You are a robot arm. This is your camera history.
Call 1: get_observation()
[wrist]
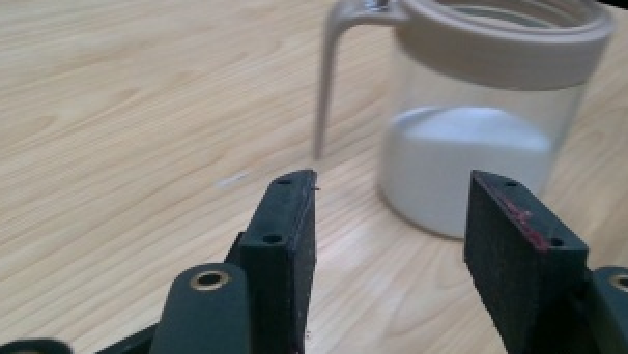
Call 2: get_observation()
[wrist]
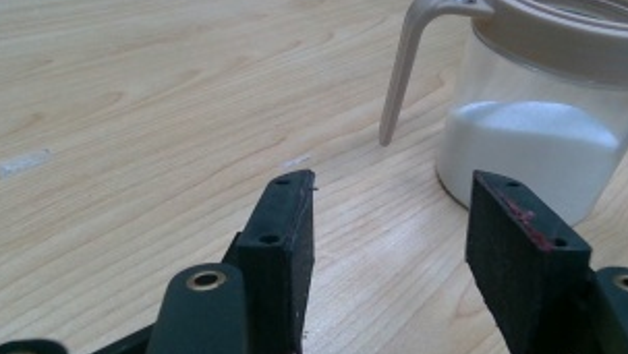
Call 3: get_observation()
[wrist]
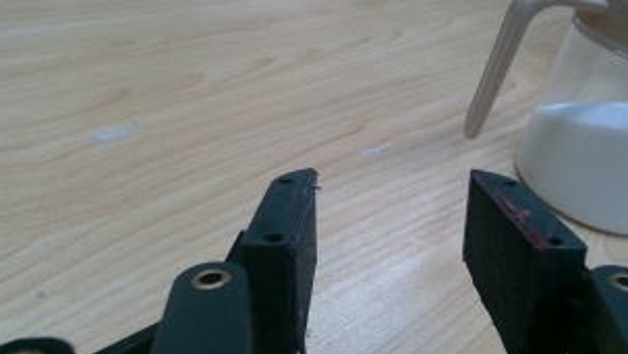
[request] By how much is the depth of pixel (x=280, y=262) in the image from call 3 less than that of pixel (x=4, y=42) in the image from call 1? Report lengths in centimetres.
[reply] 26.3 cm
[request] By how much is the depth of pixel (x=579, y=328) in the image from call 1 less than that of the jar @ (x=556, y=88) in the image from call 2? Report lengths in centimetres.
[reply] 8.9 cm
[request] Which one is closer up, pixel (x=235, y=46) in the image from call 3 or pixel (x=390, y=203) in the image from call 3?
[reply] pixel (x=390, y=203) in the image from call 3
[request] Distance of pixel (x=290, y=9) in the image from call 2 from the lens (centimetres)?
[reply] 39.3 cm
